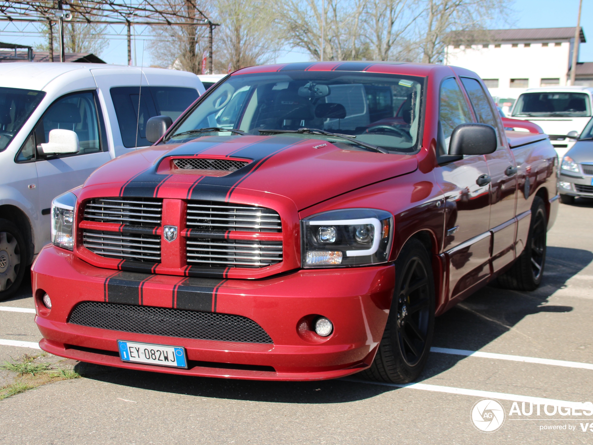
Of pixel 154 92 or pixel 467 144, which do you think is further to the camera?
pixel 154 92

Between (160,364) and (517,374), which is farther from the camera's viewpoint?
(517,374)

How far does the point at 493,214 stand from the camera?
16.3ft

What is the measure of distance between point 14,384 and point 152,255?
1.18 meters

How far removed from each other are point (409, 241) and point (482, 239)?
1312 mm

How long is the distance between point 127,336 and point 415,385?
1650mm

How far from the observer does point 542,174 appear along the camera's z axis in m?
6.32

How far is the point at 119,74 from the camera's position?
7.12 meters

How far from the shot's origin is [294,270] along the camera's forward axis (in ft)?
10.8

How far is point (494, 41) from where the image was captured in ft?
165

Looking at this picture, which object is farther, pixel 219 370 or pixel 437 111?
pixel 437 111

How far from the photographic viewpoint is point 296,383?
12.9 feet

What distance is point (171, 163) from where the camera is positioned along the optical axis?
3.75 metres

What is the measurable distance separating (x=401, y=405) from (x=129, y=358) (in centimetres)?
144

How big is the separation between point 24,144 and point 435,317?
388 cm

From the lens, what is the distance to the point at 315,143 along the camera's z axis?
161 inches

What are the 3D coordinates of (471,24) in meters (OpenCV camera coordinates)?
(11.51, -12.99, 44.39)

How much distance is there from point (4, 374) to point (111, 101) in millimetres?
3591

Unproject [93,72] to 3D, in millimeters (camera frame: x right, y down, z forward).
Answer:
(-2038, -1504, 6804)

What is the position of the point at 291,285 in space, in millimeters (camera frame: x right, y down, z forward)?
(-25, 301, 3235)

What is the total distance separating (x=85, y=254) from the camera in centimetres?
368

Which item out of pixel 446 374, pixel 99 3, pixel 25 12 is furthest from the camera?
pixel 25 12

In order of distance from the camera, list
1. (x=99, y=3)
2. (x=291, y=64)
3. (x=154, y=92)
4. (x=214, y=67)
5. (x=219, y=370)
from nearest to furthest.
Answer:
(x=219, y=370)
(x=291, y=64)
(x=154, y=92)
(x=99, y=3)
(x=214, y=67)
